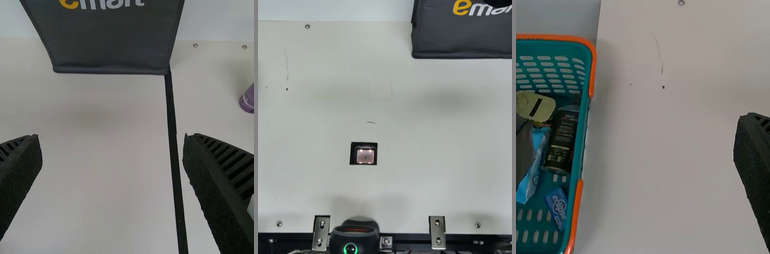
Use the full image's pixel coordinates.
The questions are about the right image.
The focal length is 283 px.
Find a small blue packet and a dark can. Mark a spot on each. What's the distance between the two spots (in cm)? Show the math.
Small blue packet: pixel (557, 208), depth ≈ 51.8 cm
Dark can: pixel (561, 140), depth ≈ 53.4 cm
Difference in the image plane ≈ 12.4 cm
Depth difference = 53.4 - 51.8 = 1.6 cm
Distance = √(difference in the image plane² + depth difference²) = √(12.4² + 1.6²) = 12.5 cm
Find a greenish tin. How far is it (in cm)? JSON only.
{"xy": [532, 106], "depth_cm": 58.7}
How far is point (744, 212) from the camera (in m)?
0.408
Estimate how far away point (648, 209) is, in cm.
40.9
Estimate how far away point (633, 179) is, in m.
0.428
